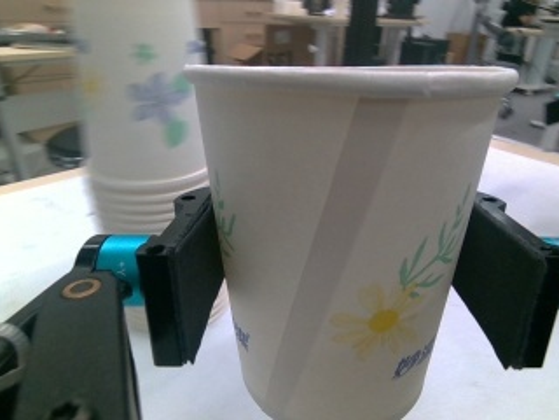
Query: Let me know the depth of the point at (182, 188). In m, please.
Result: 0.190 metres or so.
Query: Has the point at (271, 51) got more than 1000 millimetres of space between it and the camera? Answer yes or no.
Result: yes
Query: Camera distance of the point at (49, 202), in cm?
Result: 37.7 centimetres.
